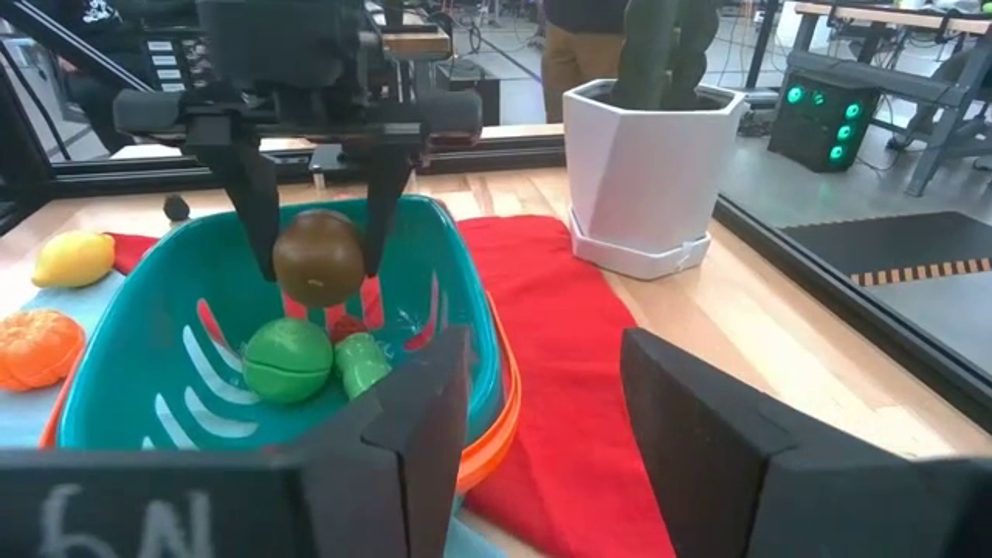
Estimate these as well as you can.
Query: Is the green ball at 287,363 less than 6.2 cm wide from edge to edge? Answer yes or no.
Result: Yes.
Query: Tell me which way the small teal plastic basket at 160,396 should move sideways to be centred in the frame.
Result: Right.
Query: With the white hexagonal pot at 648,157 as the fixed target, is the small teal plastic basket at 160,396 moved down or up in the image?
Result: Up.
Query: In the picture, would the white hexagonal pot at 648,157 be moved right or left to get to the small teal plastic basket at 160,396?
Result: Left.
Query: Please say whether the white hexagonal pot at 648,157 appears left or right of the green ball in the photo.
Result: Right.
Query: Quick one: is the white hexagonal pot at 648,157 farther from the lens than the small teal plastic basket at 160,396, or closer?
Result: Farther.
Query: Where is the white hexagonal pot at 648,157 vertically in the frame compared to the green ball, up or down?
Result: Up.
